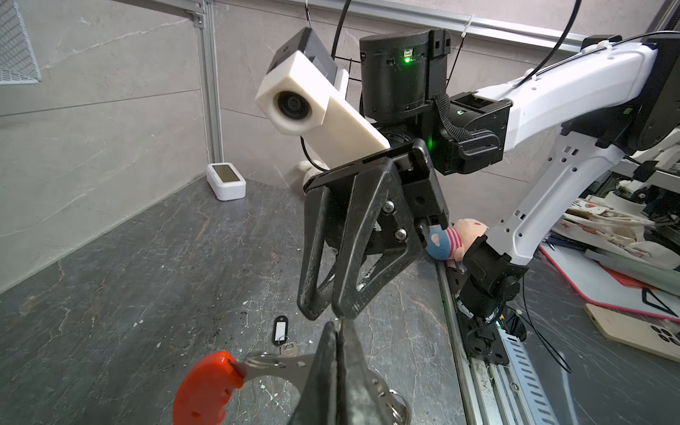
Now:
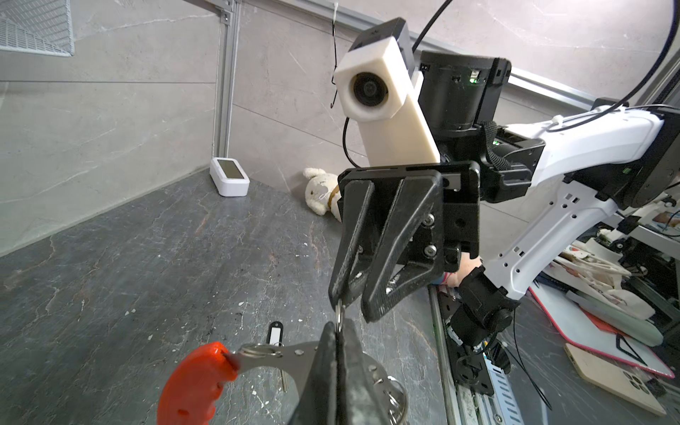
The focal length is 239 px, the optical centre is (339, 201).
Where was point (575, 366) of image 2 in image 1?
[597, 325]
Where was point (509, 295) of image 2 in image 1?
[513, 261]
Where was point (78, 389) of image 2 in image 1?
[94, 400]
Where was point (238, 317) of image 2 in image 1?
[243, 316]
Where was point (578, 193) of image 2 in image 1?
[577, 144]
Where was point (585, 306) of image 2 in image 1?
[606, 263]
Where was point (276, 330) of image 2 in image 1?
[281, 324]
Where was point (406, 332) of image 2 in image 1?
[414, 311]
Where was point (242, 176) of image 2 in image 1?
[238, 179]
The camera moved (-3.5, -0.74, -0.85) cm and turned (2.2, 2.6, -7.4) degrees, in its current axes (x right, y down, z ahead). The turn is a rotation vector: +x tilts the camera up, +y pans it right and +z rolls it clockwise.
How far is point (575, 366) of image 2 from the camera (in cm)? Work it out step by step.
Match in image 1: (597, 325)
Lens distortion: small, but non-square pixels can throw off triangulation
Estimated depth ≈ 52.3 cm
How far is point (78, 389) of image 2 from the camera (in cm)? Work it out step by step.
Match in image 1: (94, 400)
Lens distortion: small, but non-square pixels can throw off triangulation
Estimated depth ≈ 26.6 cm
